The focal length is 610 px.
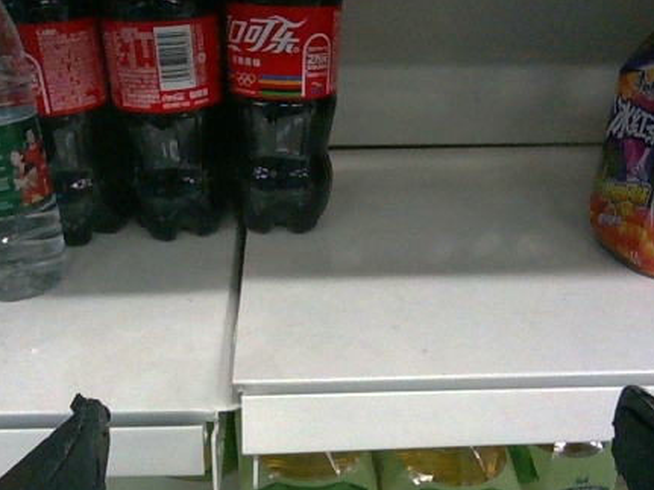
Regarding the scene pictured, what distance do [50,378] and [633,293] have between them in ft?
1.140

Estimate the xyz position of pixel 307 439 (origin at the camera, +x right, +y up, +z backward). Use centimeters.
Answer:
(-1.0, -9.7, -29.8)

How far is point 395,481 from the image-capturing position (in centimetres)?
35.4

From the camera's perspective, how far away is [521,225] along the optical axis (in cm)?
47.5

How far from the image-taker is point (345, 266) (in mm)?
414

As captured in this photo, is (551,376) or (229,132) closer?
(551,376)

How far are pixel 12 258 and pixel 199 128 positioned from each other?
0.148 metres

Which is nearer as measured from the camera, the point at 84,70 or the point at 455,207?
the point at 84,70

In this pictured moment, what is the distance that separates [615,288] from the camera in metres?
0.393

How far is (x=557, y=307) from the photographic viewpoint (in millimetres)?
373

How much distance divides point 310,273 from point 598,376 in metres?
0.181

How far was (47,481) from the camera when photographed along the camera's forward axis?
0.248 ft

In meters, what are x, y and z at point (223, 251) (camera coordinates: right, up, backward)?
(-0.076, -0.005, -0.446)

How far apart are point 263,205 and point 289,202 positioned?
19 millimetres

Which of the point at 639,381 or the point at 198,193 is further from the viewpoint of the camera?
the point at 198,193

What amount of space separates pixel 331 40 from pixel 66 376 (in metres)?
0.265

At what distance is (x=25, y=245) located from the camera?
370 millimetres

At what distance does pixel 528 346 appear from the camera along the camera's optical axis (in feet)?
1.116

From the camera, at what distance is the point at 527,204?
512 millimetres

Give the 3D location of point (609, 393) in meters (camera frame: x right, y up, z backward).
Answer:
(0.146, -0.078, -0.320)

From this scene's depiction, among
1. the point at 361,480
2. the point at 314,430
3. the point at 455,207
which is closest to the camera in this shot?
the point at 314,430

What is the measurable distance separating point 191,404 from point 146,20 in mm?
236

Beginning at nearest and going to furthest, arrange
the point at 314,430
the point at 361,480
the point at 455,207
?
the point at 314,430 → the point at 361,480 → the point at 455,207
